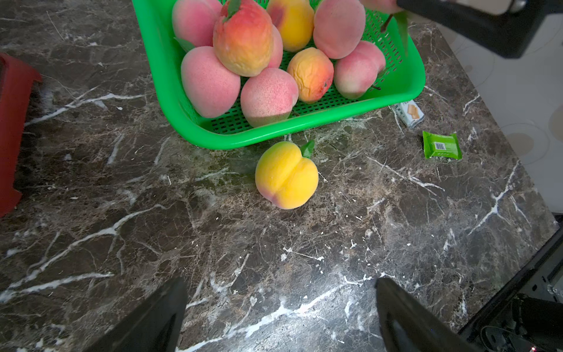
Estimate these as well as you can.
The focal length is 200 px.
The physical width of the yellow peach at <286, 171> comes out to 7.7 centimeters.
Comparing the green snack packet with the orange-red peach at <243, 38>, the object at greater depth is the green snack packet.
The yellow peach at <286, 171> has a depth from the camera of 23.3 centimeters.
